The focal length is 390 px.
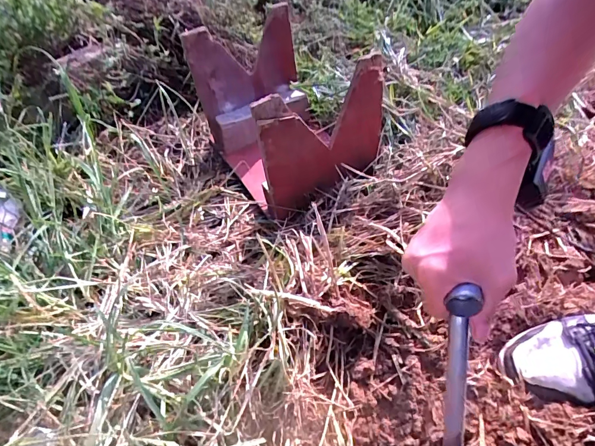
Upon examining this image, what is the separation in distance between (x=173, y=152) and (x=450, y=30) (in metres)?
0.671

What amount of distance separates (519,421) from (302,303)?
0.857 feet

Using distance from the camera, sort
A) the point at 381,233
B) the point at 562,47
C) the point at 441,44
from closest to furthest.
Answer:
the point at 562,47
the point at 381,233
the point at 441,44

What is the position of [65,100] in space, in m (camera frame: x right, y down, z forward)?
(-0.447, -0.235, 0.774)

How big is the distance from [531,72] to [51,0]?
800 millimetres

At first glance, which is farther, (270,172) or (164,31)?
(164,31)

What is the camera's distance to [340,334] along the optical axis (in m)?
0.481

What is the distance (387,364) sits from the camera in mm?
484

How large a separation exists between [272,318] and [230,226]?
0.291 m

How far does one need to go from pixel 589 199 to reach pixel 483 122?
0.392 m

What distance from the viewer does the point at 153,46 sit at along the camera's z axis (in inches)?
36.30

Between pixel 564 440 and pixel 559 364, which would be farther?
pixel 559 364

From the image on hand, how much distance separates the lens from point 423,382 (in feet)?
1.531

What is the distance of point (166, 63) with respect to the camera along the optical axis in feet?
3.125

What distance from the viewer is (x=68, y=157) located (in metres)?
0.730

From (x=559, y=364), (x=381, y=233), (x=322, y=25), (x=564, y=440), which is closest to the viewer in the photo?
(x=564, y=440)

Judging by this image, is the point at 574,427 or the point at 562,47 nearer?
the point at 562,47

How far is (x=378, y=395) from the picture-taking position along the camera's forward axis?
45.6cm

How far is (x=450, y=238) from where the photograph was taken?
33.1cm

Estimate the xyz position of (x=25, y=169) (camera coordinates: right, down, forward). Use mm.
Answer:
(-438, -85, 641)

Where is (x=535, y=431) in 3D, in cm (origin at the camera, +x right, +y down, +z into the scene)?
(24.7, 21.6, 39.7)

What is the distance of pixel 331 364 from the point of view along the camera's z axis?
0.456 meters

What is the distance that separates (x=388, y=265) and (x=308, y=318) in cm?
14.6
